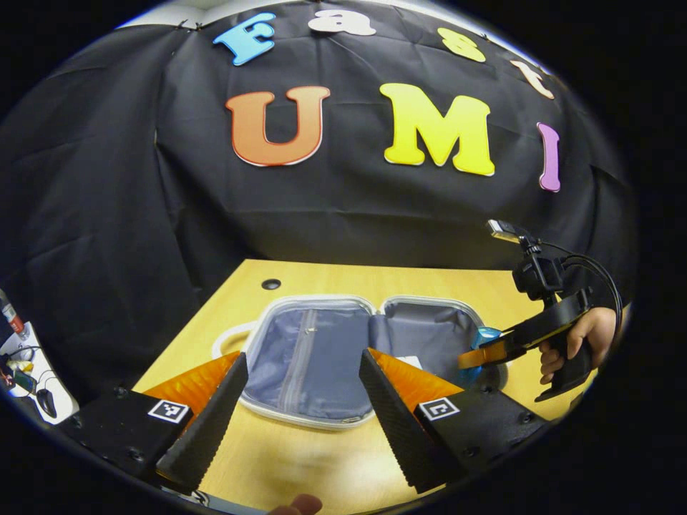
Range to pixel 374,198?
A) 591 mm
B) 1043 mm
=> A
Find the distance between pixel 420,141 and the camera.
A) 518 mm
B) 272 mm
C) 142 mm
=> A
Where along the depth axis is pixel 459,285, counting from the camera?
A) 297 mm
B) 587 mm
=> B
Say the depth of pixel 217,103.
A) 462 mm
B) 951 mm
C) 1958 mm
=> A
How far apart, point to point, are pixel 438,352 and pixel 459,285?
A) 296 mm
B) 182 mm
C) 783 mm
D) 481 mm
=> A
Estimate the distance that separates pixel 396,102 and pixel 341,265.
A) 265 mm
B) 571 mm
C) 123 mm
=> B
From where this photo was taken, how far away is pixel 396,102?
A) 4230 mm
B) 2037 mm
C) 981 mm
D) 473 mm
=> D
Estimate the distance between the camera and pixel 438,352.
A) 358 mm
B) 179 mm
C) 127 mm
D) 254 mm
=> A
